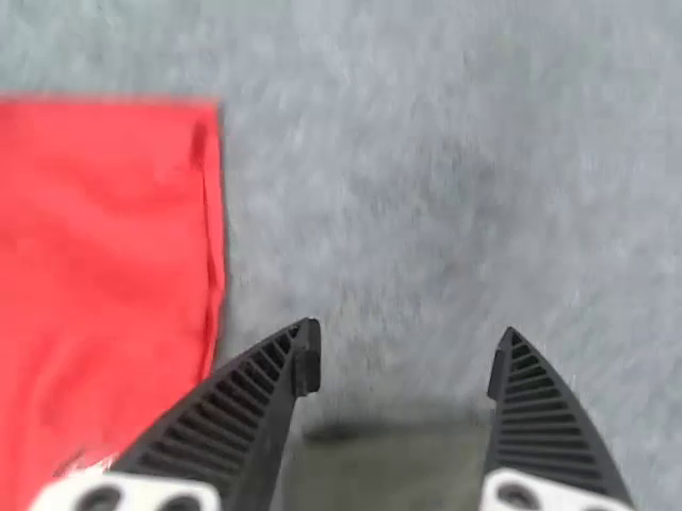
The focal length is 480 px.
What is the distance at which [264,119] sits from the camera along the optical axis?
237 mm

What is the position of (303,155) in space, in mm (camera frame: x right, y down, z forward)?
(-24, -51, 242)

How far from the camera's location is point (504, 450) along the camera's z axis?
0.085 meters

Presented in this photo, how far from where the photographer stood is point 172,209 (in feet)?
0.748

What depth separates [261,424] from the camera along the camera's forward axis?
0.307 ft

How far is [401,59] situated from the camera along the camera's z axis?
0.831ft

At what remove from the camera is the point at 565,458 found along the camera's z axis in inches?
3.25

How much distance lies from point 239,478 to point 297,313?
16.4 centimetres

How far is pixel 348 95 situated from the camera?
247 millimetres

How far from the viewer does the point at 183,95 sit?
0.229 metres

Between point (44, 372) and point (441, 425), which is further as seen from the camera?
point (441, 425)

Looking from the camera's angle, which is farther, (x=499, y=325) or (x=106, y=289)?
(x=499, y=325)

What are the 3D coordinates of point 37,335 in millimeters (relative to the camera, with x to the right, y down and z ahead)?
(-141, 36, 217)

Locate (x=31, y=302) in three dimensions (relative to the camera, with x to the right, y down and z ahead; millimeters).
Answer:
(-143, 21, 216)

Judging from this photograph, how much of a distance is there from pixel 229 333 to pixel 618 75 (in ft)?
0.871

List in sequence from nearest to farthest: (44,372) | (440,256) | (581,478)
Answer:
(581,478) < (44,372) < (440,256)

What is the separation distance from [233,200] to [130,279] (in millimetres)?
60

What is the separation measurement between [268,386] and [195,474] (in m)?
0.030

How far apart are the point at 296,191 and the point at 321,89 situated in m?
0.053

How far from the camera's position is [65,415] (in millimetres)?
220

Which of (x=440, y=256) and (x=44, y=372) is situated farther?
(x=440, y=256)

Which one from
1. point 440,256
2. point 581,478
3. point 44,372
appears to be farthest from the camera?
point 440,256

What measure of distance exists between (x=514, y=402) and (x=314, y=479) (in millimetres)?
155
